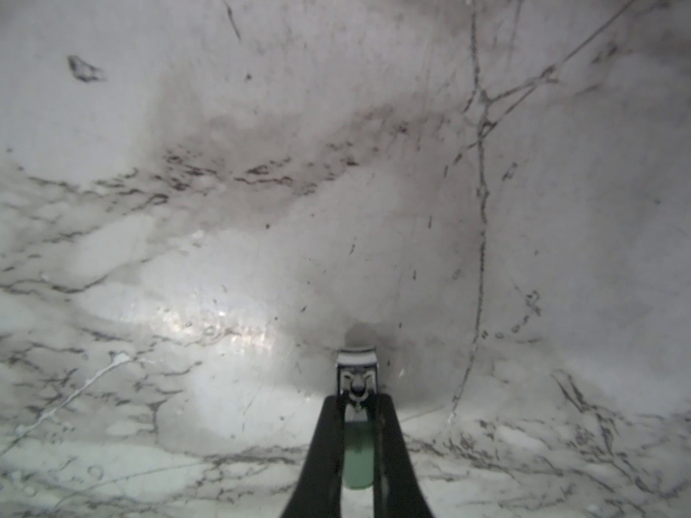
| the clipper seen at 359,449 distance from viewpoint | 9.1 centimetres |
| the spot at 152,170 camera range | 8.3 centimetres |
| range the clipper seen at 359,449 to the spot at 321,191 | 7.4 centimetres |
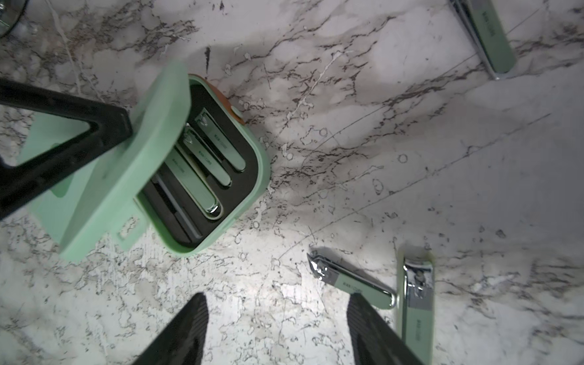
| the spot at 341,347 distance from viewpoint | 15.9 centimetres |
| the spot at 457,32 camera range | 14.5 centimetres |
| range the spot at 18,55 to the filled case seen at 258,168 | 36.2 centimetres |
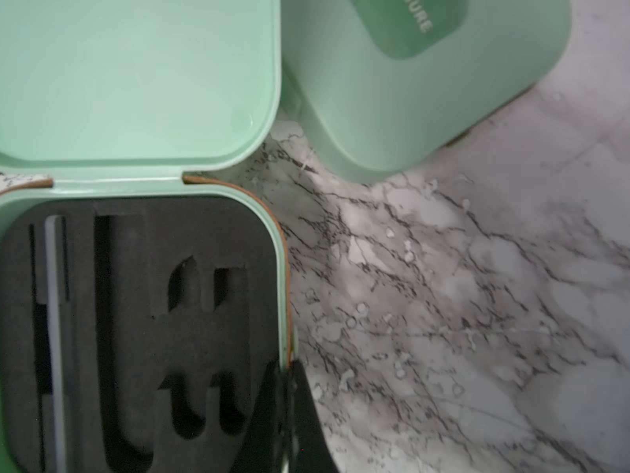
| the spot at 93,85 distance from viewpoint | 6.9 centimetres |
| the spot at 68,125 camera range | 7.0 centimetres |
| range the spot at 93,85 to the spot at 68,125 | 1.3 centimetres |
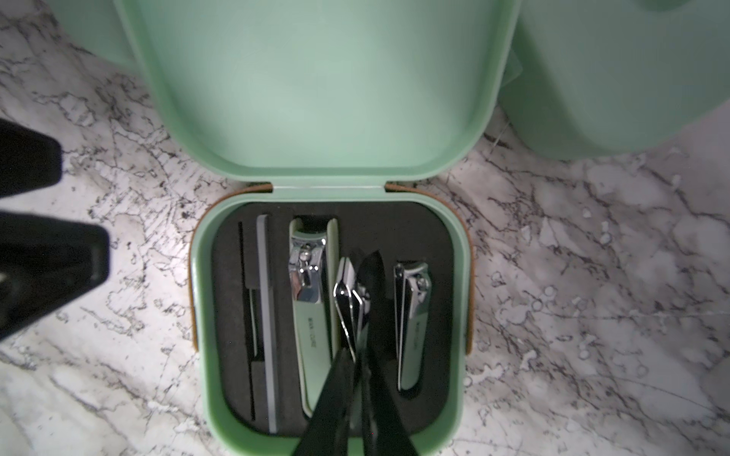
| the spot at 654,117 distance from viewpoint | 8.6 centimetres |
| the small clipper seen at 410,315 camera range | 9.9 centimetres |
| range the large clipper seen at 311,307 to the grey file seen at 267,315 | 2.1 centimetres |
